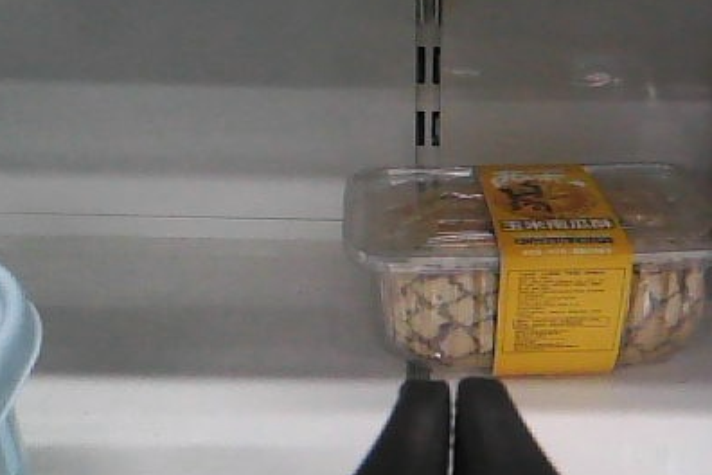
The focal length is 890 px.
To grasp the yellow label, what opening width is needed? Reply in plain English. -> My estimate is 72mm.
